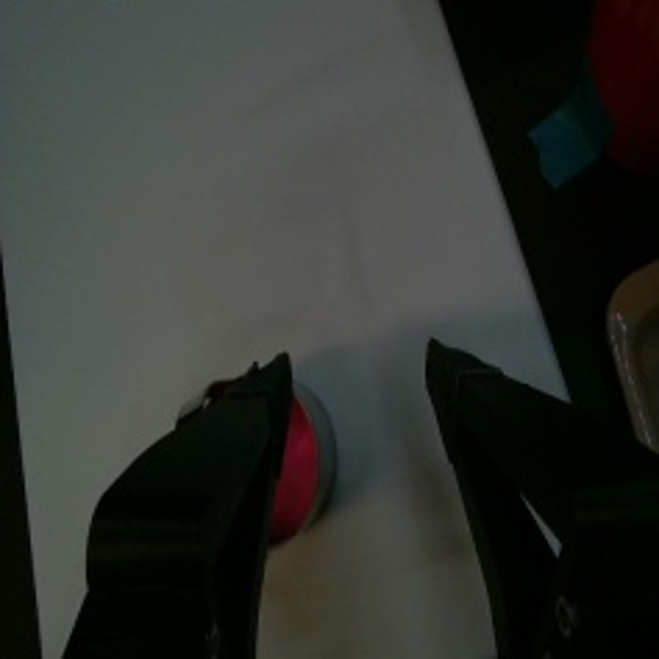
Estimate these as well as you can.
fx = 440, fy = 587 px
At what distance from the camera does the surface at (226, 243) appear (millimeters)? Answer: Estimated at 210 millimeters.
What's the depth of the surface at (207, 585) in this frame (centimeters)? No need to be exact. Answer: The camera is 7 centimeters from the surface at (207, 585).
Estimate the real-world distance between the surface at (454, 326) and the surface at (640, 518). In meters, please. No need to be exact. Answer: Around 0.11 meters.
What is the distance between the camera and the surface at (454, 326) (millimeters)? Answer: It's roughly 179 millimeters from the lens.
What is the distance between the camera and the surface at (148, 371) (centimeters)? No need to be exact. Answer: Roughly 21 centimeters.
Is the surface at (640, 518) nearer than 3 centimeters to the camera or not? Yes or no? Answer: no
